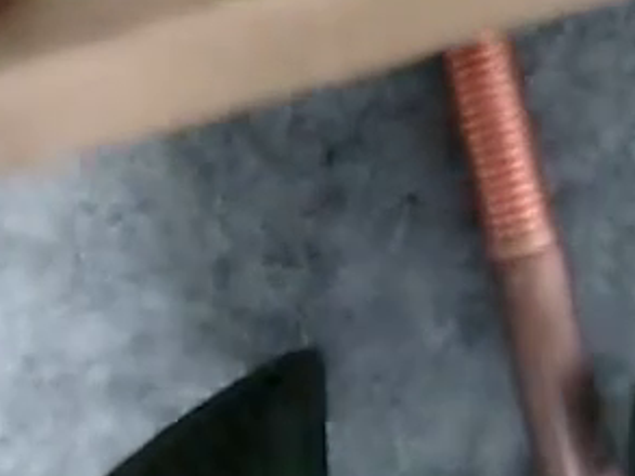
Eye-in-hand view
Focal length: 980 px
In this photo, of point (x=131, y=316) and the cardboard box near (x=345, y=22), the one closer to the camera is the cardboard box near (x=345, y=22).
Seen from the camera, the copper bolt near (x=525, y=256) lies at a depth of 4.7 in.
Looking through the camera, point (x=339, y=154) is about 4.9 in away.
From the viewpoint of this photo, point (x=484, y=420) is 5.2 in away.
